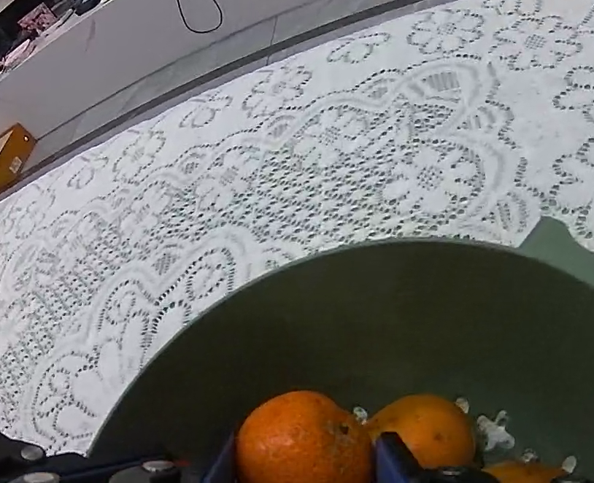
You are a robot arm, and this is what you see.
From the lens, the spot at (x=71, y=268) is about 41.7 cm away.
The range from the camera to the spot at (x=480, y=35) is 35.8 cm.
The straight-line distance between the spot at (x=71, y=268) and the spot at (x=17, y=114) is 183.0 cm.
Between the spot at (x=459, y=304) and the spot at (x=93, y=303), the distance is 28.6 cm.
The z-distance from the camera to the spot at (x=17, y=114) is 191.3 cm.
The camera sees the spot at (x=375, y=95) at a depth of 36.5 cm.
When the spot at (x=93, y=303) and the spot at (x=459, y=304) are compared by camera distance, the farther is the spot at (x=93, y=303).
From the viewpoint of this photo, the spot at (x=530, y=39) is 33.2 cm away.
